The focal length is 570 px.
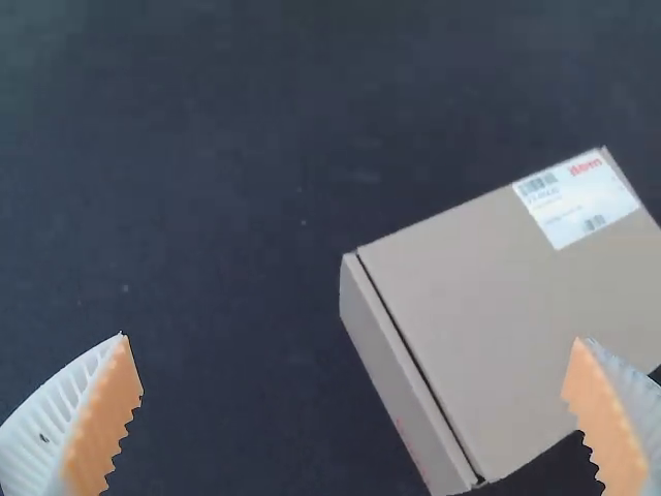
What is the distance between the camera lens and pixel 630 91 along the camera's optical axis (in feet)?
1.513

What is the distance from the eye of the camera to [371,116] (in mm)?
420

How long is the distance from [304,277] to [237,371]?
75mm

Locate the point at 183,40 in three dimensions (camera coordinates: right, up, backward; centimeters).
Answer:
(-15.1, 18.9, -44.3)

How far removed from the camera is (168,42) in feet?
1.449

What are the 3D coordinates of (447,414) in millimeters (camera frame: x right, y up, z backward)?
(41, -70, -244)

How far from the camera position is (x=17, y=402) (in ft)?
1.018

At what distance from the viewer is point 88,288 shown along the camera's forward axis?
0.349m

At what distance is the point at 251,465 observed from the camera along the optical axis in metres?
0.313

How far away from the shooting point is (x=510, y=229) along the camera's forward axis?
28.2cm

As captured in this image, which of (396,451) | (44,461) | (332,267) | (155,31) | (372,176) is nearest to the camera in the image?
(44,461)

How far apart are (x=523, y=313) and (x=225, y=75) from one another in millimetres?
302

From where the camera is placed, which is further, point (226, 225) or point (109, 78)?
point (109, 78)

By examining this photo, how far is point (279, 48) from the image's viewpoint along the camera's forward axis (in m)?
0.443

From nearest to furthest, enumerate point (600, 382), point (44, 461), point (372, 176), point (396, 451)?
1. point (44, 461)
2. point (600, 382)
3. point (396, 451)
4. point (372, 176)

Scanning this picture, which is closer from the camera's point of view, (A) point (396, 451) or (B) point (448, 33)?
(A) point (396, 451)

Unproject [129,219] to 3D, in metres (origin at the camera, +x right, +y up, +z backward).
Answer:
(-0.159, 0.027, -0.372)

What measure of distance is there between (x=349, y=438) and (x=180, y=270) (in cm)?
15.3

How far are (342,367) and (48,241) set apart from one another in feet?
0.760

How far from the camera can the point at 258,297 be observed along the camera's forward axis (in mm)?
356

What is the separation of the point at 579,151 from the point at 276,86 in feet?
0.816

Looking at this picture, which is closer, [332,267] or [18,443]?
[18,443]

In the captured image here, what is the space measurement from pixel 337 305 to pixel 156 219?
13.9 cm
